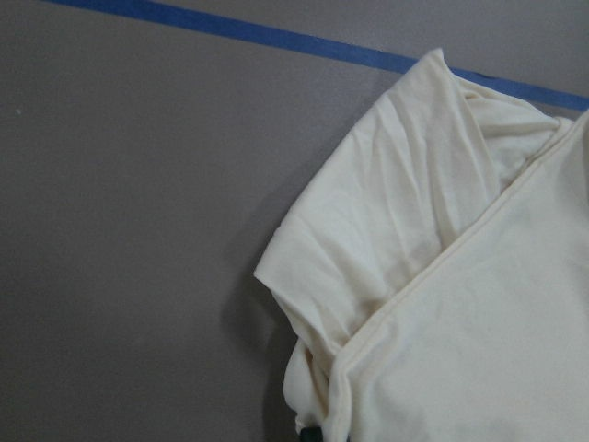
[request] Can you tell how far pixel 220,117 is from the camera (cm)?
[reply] Roughly 18cm from the viewpoint.
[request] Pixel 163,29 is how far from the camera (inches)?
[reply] About 7in.
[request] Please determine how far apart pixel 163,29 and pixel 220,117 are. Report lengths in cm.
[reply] Estimated: 5cm.
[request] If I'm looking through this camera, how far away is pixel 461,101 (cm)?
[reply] Roughly 20cm.
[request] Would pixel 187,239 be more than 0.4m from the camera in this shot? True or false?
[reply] false
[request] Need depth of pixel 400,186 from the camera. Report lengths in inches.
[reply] About 8in.
